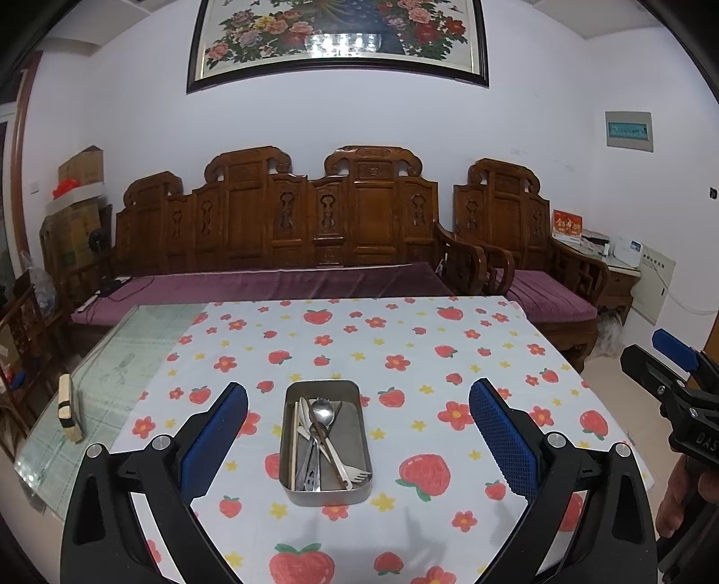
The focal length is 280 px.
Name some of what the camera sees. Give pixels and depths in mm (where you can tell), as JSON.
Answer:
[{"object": "strawberry-print tablecloth", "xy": [405, 360], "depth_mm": 598}, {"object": "white fork", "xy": [355, 474], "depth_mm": 346}, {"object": "small wooden block", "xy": [70, 409]}, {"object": "spoon", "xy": [322, 411], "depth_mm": 431}, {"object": "carved wooden sofa", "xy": [288, 234], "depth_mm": 1407}, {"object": "metal tin", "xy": [358, 422]}]

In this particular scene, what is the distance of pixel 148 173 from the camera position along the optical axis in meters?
1.25

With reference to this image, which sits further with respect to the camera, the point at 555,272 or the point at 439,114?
the point at 555,272

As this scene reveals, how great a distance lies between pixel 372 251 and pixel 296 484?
1251 millimetres

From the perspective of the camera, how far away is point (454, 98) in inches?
46.60

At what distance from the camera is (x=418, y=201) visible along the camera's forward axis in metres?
1.40

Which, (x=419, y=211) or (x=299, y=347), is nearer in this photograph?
(x=299, y=347)

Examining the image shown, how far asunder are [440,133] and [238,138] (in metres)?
1.14

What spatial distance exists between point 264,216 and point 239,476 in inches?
52.11

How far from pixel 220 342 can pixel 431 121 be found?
4.857 feet

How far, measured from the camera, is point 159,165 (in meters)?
1.24

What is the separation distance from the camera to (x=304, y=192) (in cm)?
136.4

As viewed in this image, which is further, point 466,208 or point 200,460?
point 466,208

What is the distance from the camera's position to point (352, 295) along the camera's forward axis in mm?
1145

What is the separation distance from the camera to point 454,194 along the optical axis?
4.639 ft

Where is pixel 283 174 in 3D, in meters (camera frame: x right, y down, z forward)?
(-0.408, -0.708, 1.331)

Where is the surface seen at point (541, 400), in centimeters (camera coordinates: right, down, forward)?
(37.9, 19.7, 45.9)

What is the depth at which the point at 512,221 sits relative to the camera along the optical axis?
143.4 cm
